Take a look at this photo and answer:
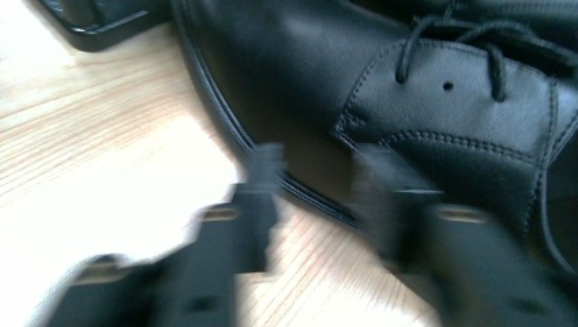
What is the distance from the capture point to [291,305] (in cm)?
14.7

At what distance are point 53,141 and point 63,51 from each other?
5.4 centimetres

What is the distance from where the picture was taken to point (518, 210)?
0.101 m

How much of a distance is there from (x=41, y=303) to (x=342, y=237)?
0.462 ft

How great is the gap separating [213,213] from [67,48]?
0.154 m

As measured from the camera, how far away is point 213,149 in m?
0.165

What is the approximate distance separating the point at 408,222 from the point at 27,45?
20.1cm

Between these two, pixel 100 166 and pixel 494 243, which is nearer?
pixel 494 243

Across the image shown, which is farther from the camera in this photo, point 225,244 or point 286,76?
point 286,76

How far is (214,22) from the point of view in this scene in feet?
0.510

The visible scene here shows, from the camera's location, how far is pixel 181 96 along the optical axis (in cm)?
17.1

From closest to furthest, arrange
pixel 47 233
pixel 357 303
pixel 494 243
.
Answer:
1. pixel 494 243
2. pixel 47 233
3. pixel 357 303

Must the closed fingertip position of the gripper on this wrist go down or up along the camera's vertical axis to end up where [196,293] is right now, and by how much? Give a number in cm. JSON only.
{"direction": "down", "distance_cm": 2.0}

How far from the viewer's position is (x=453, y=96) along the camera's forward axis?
0.109 m

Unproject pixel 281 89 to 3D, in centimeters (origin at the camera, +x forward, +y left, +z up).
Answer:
(13.9, 0.4, 3.5)

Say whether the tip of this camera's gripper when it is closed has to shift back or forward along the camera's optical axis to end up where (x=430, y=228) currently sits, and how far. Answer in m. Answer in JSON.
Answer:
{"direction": "back", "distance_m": 0.043}

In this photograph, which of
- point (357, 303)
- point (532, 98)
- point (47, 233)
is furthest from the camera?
point (357, 303)

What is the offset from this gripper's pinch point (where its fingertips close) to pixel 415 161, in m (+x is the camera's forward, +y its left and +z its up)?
(0.002, -0.039, 0.003)

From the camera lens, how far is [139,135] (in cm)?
15.5

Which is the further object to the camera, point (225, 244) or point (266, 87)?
point (266, 87)

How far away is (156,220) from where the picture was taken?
0.469 ft

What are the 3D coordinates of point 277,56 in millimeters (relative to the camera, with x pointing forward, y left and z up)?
(139, 6, 51)

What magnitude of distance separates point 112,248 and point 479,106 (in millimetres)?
162

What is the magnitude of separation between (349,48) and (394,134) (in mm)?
42

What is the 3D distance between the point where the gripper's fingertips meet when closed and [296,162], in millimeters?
38

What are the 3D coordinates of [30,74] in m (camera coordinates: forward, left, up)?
(0.150, 0.132, 0.046)

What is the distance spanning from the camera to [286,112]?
140 millimetres
